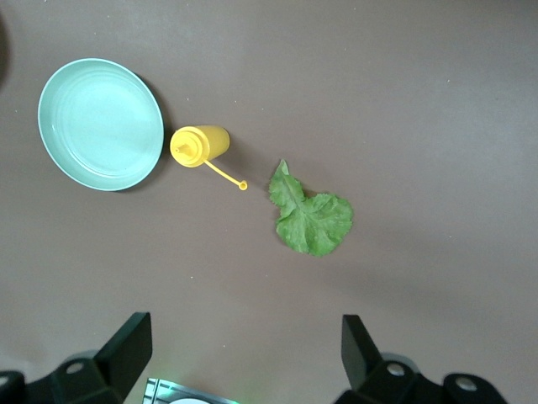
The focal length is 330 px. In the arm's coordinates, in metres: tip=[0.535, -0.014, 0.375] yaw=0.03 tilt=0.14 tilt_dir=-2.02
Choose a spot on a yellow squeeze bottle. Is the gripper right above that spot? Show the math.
Yellow squeeze bottle: at (195, 145)
Where the gripper would land: (276, 186)
Offset right in the picture ≈ -0.087 m
Offset up in the picture ≈ 0.075 m
Picture right, in the arm's axes = (cos(yaw), sin(yaw)) = (cos(0.03), sin(0.03)) = (1.000, 0.030)
Picture up, in the arm's axes = (-sin(yaw), cos(yaw)) = (-0.030, 1.000)
Move = offset right · picture right + offset up · picture up = -0.087 · (1.000, 0.030) + 0.075 · (-0.030, 1.000) = (-0.089, 0.072) m
Goal = tip + move = (0.535, -0.014) + (-0.089, 0.072) = (0.446, 0.058) m
Distance to move = √((-0.089)² + 0.072²) = 0.114 m
Lined up (within 0.02 m)? 0.114 ≥ 0.02, so no
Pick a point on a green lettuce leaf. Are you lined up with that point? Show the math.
Green lettuce leaf: at (313, 225)
Where the gripper would land: (276, 186)
Offset right in the picture ≈ 0.060 m
Offset up in the picture ≈ -0.064 m
Picture right, in the arm's axes = (cos(yaw), sin(yaw)) = (cos(0.03), sin(0.03)) = (1.000, 0.030)
Picture up, in the arm's axes = (-sin(yaw), cos(yaw)) = (-0.030, 1.000)
Move = offset right · picture right + offset up · picture up = 0.060 · (1.000, 0.030) + (-0.064) · (-0.030, 1.000) = (0.062, -0.062) m
Goal = tip + move = (0.535, -0.014) + (0.062, -0.062) = (0.597, -0.076) m
Distance to move = √(0.062² + (-0.062)²) = 0.088 m
Lined up (within 0.02 m)? 0.088 ≥ 0.02, so no
